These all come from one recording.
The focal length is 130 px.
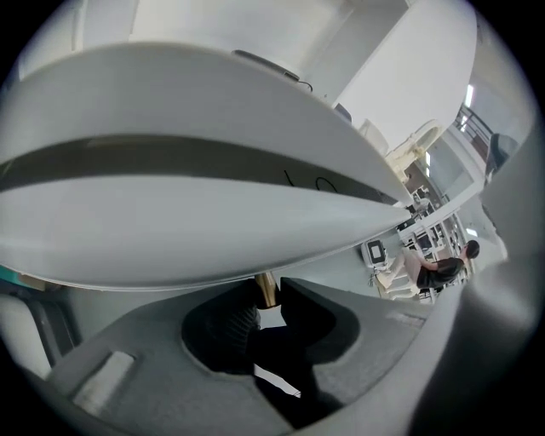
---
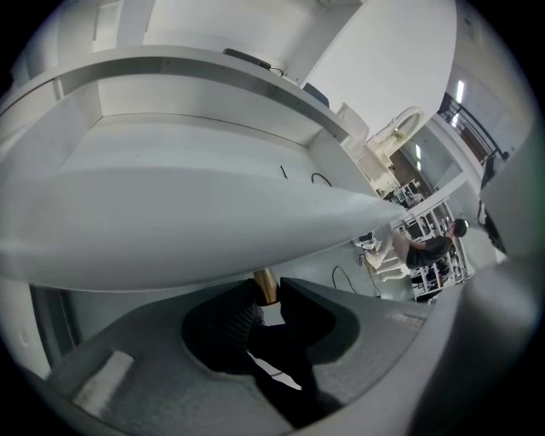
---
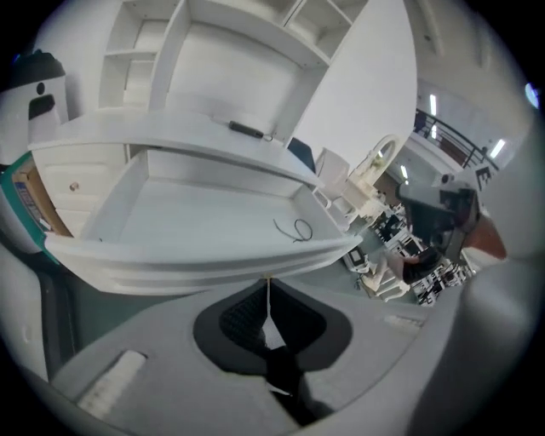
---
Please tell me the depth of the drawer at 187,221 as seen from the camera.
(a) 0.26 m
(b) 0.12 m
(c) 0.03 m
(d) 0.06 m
a
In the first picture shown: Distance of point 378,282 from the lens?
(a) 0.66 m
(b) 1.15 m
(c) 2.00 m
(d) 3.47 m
b
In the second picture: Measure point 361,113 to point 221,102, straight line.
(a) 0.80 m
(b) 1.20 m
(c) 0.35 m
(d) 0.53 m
b
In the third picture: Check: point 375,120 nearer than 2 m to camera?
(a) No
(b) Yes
b
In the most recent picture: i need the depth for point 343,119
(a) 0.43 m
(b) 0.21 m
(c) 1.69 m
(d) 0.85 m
d
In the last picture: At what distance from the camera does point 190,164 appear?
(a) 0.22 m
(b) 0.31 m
b
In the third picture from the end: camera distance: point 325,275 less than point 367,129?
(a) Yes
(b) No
b
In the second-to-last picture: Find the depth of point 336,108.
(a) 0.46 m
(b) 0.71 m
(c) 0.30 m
b
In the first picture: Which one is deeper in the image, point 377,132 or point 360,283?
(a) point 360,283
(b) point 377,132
a
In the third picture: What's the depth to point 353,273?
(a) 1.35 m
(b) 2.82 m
a
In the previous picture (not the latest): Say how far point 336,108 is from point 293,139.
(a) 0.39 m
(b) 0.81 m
b
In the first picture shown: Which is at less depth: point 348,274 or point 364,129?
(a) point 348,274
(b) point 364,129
b
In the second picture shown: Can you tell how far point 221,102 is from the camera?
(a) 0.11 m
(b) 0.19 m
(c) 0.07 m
b
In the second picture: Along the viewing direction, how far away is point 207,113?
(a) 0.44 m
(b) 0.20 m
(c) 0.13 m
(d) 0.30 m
b
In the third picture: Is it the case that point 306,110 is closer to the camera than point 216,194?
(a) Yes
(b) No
b
